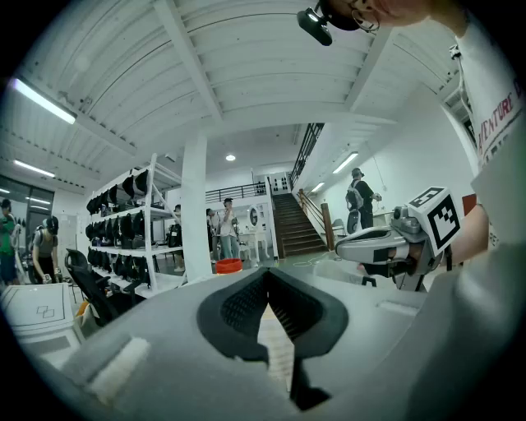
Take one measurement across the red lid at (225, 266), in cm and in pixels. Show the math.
True size ~ 17.2 cm
Edges: (215, 266), (242, 266)
Apparent size = 242 - 215 = 27 px
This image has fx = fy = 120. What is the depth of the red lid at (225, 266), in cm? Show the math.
Depth = focal length * true size / apparent size = 120 * 17.2 / 27 = 76.4 cm
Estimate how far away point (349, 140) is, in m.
2.440
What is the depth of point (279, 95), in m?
1.379
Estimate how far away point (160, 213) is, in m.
1.180
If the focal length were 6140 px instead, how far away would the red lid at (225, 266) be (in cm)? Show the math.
Depth = focal length * true size / apparent size = 6140 * 17.2 / 27 = 3911.4 cm
